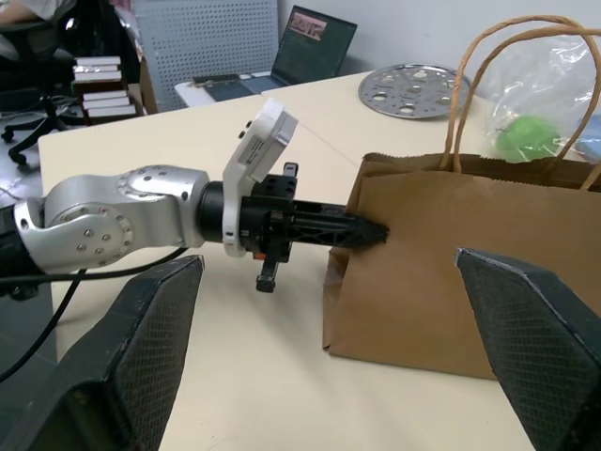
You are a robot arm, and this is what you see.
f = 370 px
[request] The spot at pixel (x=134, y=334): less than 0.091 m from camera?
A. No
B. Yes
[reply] B. Yes
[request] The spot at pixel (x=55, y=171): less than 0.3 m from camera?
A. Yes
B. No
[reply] B. No
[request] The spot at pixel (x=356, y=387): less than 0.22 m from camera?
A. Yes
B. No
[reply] B. No
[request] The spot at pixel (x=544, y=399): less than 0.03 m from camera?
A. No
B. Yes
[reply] A. No
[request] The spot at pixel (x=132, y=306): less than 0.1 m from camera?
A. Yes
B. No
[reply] A. Yes
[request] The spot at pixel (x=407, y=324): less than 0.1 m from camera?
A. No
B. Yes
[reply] A. No
